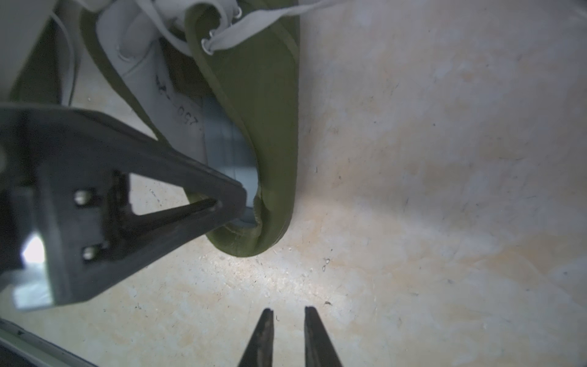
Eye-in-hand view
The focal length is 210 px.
How far in front of the end effector tip, along its axis, is the olive shoe located at (263,127)? Use metres. Round it. Just the number.
0.08
Which direction and how far sideways to align the fingertips with the olive shoe located at (263,127)? Use metres. Round it. Just the number. Count right as positive.
-0.02
